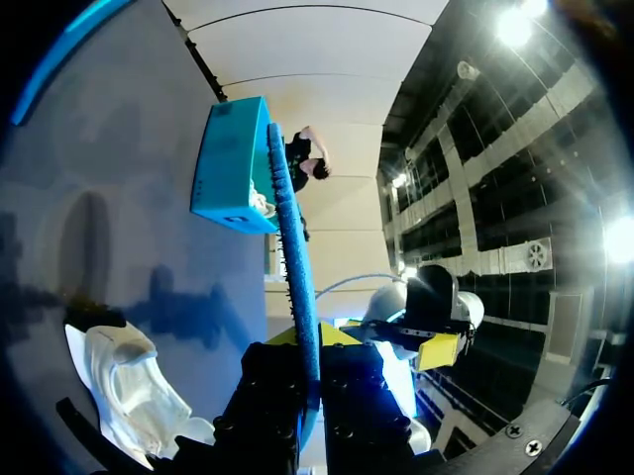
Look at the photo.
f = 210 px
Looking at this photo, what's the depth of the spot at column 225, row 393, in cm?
45.8cm
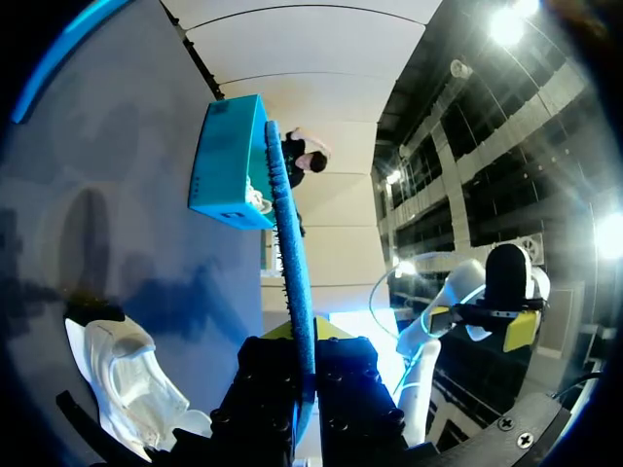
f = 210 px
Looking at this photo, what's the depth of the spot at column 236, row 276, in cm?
69.2cm
